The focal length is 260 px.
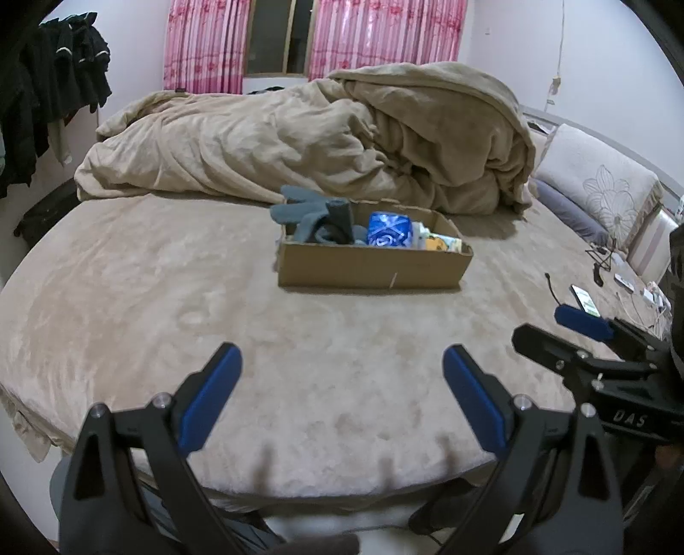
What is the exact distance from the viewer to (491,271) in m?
0.417

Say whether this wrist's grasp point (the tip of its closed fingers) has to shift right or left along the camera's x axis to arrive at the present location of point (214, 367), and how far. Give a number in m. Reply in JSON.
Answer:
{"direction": "left", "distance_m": 0.049}

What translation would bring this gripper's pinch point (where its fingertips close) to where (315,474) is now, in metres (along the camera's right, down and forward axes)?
(-0.020, 0.127, 0.038)

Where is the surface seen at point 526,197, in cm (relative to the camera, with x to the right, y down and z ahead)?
(57.5, -24.4, 63.3)

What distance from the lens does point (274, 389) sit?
0.218 meters

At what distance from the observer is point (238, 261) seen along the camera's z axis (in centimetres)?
33.6

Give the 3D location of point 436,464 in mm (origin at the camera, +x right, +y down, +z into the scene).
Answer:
(89, 174, 184)

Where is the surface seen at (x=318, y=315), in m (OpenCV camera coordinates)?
(-0.024, 0.043, 0.289)

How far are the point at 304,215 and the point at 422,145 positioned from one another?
0.321m

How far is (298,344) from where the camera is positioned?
0.841 ft

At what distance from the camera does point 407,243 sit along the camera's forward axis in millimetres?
326

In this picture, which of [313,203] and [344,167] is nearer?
[313,203]

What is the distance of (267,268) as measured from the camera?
33.5 centimetres

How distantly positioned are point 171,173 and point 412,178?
520 millimetres

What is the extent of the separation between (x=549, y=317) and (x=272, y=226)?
1.649ft

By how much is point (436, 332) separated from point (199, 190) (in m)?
0.510

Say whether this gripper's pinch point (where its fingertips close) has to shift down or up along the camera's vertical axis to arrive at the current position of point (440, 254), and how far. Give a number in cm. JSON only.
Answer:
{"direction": "up", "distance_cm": 6.2}

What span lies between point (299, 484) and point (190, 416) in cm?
15.6

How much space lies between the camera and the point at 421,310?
32.1cm

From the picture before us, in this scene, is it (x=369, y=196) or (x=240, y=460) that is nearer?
(x=240, y=460)

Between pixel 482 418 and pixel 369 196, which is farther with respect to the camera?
pixel 369 196

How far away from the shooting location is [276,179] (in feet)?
1.506

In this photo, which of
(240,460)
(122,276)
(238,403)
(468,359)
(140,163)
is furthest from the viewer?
(140,163)

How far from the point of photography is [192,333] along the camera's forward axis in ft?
0.791

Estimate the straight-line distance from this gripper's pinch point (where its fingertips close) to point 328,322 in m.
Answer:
0.155

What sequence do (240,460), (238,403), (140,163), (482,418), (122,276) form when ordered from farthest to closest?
(140,163) → (122,276) → (238,403) → (240,460) → (482,418)

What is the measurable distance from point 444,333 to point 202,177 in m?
0.510
